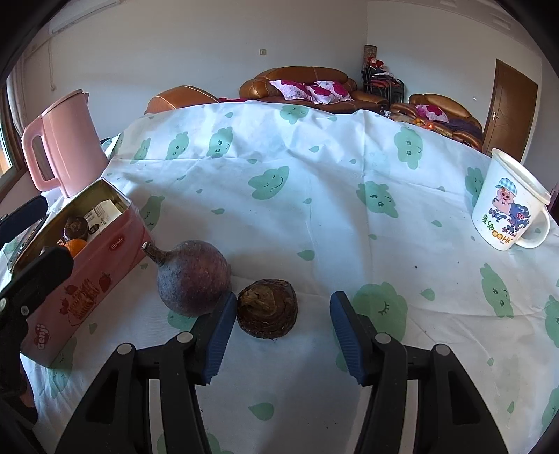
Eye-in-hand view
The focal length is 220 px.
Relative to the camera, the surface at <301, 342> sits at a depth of 119 mm.
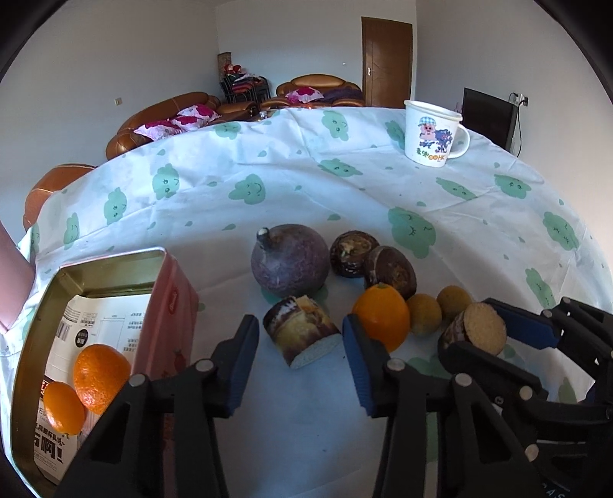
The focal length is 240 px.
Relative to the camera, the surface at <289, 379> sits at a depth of 120 mm.
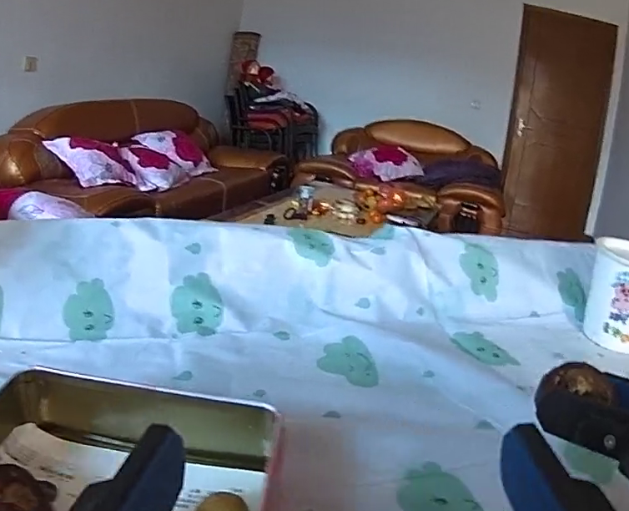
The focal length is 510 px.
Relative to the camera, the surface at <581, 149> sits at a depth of 3995 mm.
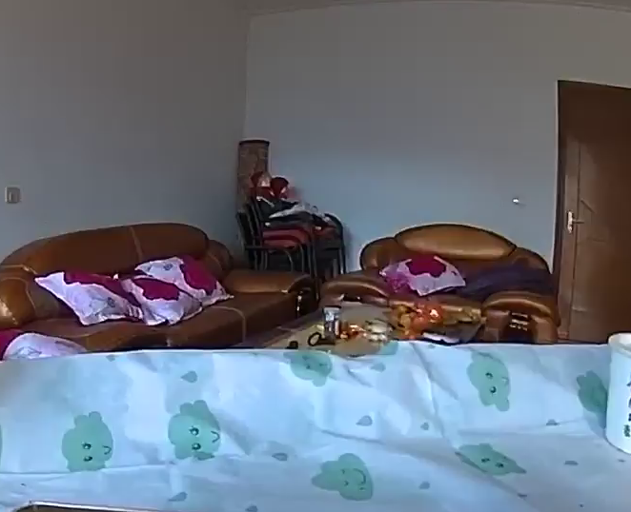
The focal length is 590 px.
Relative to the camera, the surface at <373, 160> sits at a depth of 4715 mm.
